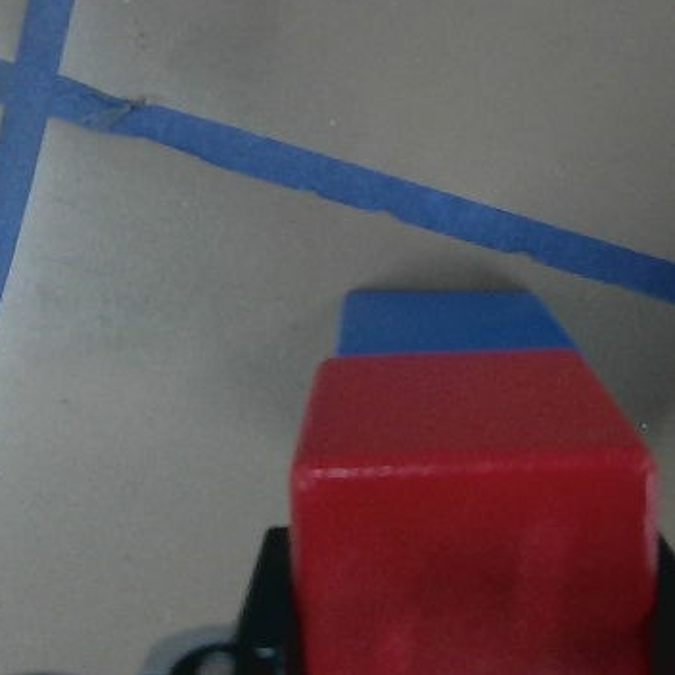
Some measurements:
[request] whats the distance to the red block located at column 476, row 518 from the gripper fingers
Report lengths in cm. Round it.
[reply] ~4 cm
